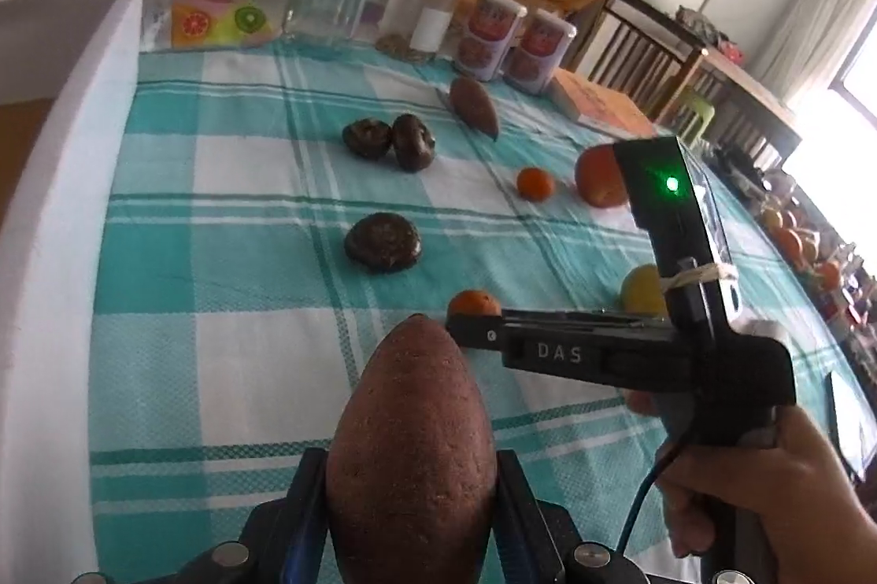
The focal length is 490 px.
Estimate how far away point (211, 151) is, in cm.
31.9
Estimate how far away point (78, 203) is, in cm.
16.9
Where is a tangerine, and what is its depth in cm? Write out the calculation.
Pixel: (474, 302)
Edge pixels: (448, 303), (498, 302)
Size in the image = √((498 - 448)² + (303 - 302)²) = 50 px
True size ≈ 2.9 cm
Distance from the camera = focal length · true size / size in the image = 490 · 2.9 / 50 = 28.4 cm
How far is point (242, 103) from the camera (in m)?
0.37
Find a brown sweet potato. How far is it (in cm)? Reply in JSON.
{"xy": [412, 500], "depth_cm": 9.4}
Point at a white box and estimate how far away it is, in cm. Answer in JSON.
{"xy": [43, 256], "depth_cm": 12.2}
